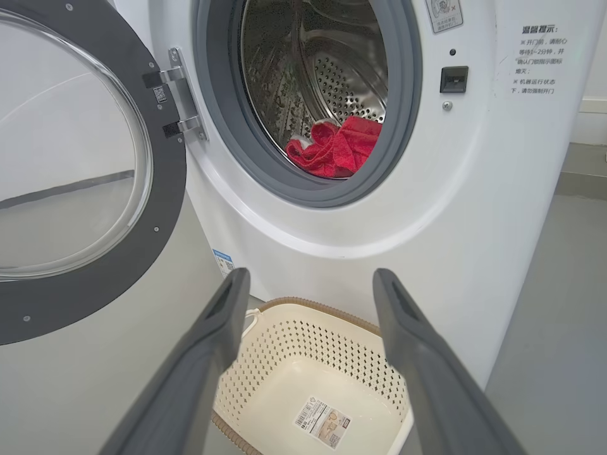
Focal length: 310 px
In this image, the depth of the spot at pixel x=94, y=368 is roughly 59 cm.
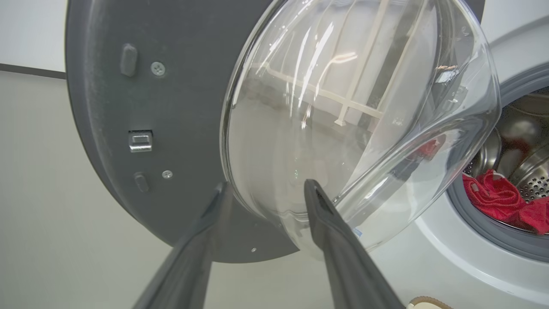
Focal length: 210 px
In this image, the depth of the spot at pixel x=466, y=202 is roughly 36 cm.
